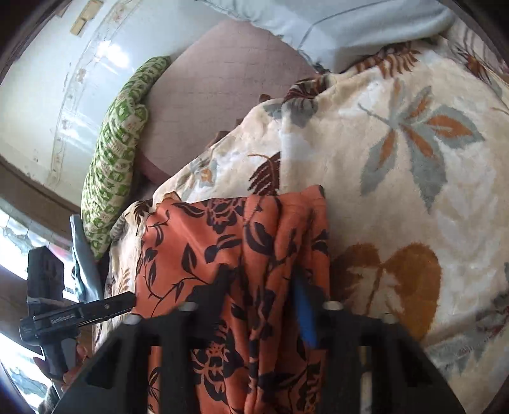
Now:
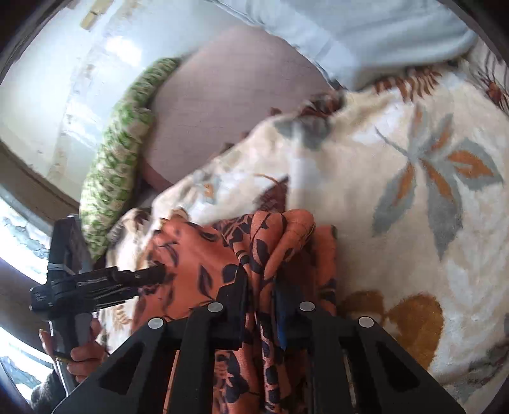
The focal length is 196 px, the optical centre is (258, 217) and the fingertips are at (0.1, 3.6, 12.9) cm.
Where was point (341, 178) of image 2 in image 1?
[328, 148]
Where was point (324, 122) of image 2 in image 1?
[310, 102]
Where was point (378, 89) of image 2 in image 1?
[359, 70]
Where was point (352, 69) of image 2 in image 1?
[332, 53]
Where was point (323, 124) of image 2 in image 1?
[309, 104]
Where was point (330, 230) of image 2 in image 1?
[318, 189]
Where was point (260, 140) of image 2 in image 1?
[252, 124]
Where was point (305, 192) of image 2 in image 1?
[296, 162]
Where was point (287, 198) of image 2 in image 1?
[280, 171]
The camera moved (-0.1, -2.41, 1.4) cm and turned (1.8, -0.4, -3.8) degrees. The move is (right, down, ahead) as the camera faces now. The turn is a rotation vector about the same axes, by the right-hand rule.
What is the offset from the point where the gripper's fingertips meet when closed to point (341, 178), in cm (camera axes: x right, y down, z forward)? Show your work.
Same point in image 1: (328, 148)
Lens distortion: too large to triangulate
Estimated depth ~ 17.9 cm
Right of the camera ~ 8.2 cm
Down from the camera ~ -3.9 cm
Offset = (right, down, depth) - fingertips = (8.2, -3.9, 17.9) - (0.1, 3.6, 12.9) = (8.1, -7.5, 5.0) cm
Would closing now pinch that exact spot? no
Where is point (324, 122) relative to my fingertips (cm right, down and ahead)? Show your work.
Same point in image 1: (310, 102)
Lens distortion: too large to triangulate
Estimated depth ~ 20.5 cm
Right of the camera ~ 8.0 cm
Down from the camera ~ -11.4 cm
Offset = (right, down, depth) - fingertips = (8.0, -11.4, 20.5) - (0.1, 3.6, 12.9) = (7.9, -15.0, 7.6) cm
Would closing now pinch that exact spot? no
